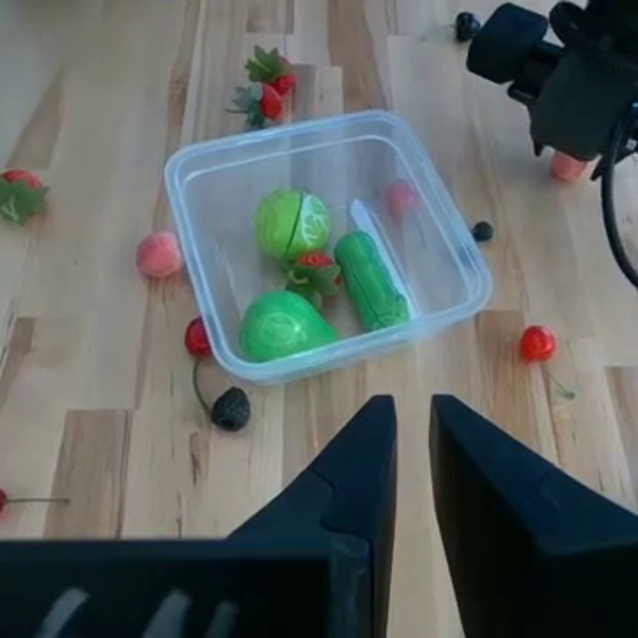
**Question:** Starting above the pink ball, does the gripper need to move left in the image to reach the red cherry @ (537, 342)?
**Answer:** No

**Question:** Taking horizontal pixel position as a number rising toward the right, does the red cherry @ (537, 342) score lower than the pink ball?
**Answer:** No

